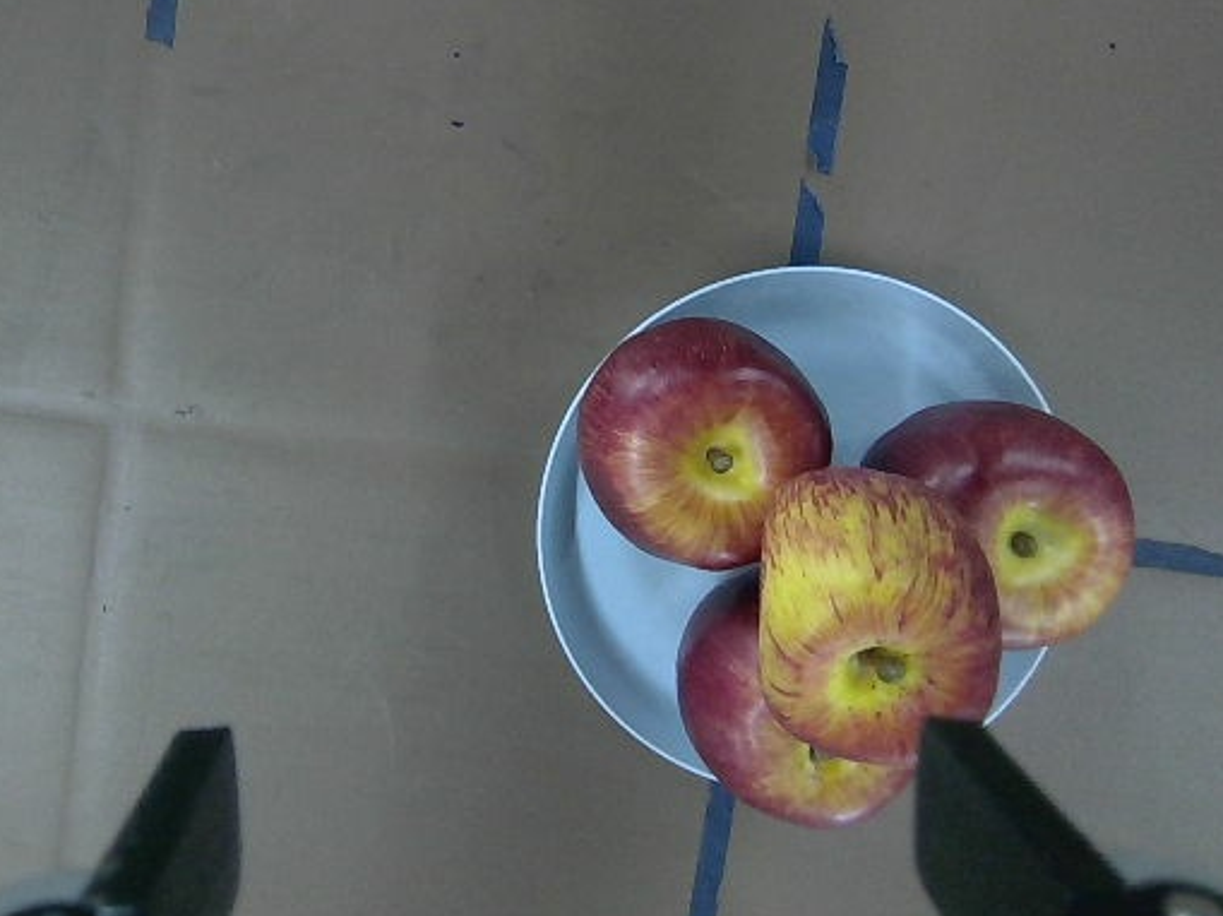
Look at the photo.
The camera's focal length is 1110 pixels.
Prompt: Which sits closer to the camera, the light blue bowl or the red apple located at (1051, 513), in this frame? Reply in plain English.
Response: Between the red apple located at (1051, 513) and the light blue bowl, the nearer to the camera turns out to be the red apple.

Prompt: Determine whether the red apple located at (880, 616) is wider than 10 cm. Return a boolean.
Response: False

